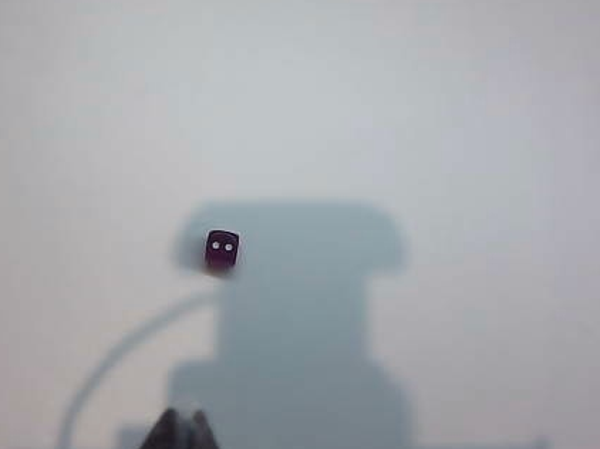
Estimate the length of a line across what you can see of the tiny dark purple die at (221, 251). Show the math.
True size ~ 1.5 cm
Opposite edges: (221, 230), (221, 267)
Size in pixels = 267 - 230 = 37 px
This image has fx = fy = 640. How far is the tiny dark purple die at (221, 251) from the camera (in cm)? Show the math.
Distance from the camera = focal length * true size / size in pixels = 640 * 1.5 / 37 = 25.9 cm
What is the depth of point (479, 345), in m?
0.250
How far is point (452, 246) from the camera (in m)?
0.260
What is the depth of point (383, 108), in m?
0.277
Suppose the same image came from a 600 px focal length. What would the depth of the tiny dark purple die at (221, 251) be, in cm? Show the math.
Distance from the camera = focal length * true size / size in pixels = 600 * 1.5 / 37 = 24.3 cm
